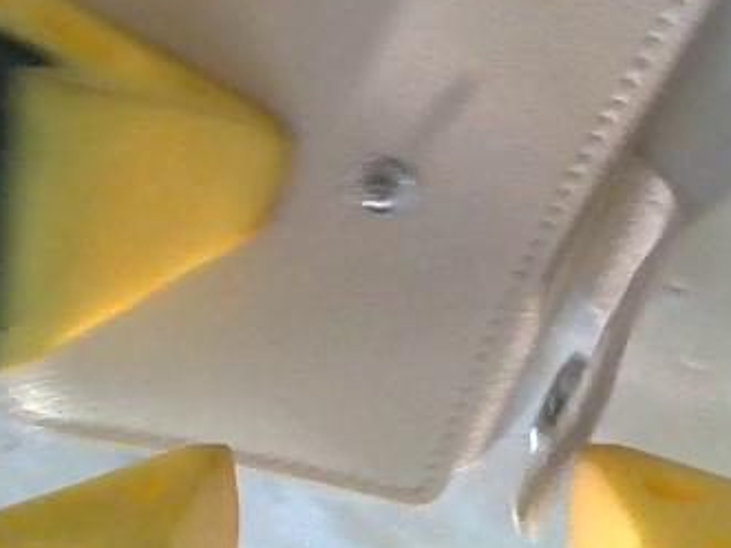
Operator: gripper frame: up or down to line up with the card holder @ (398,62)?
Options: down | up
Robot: up
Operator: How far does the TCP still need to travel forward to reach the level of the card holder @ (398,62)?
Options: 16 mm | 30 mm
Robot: 30 mm
